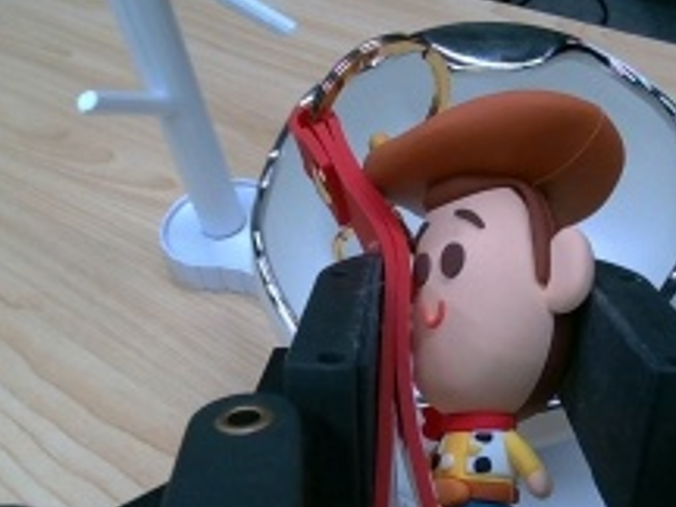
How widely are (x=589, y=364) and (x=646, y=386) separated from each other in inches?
0.66

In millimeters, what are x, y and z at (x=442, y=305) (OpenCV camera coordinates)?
(15, 7, 93)

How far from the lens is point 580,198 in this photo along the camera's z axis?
10.1 centimetres

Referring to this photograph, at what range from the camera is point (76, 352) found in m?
0.300

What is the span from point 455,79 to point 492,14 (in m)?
0.275

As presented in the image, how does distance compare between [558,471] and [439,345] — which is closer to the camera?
[439,345]

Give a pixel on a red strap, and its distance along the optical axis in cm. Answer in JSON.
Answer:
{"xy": [395, 311], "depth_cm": 9.6}

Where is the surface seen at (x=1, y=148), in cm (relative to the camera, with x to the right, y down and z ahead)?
(-18.8, -5.9, 41.3)

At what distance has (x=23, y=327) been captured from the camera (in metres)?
0.315

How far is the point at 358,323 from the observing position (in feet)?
0.271

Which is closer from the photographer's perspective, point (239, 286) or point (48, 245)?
point (239, 286)

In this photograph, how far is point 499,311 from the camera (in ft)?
0.294

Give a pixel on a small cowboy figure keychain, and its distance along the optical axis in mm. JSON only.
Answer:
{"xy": [496, 339], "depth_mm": 89}

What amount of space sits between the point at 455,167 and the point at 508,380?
32mm

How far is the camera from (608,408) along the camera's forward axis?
8.1 cm

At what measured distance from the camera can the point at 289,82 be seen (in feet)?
1.367

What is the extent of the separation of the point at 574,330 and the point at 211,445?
0.174ft

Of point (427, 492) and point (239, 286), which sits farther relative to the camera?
point (239, 286)

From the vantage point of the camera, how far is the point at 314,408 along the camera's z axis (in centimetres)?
7.4
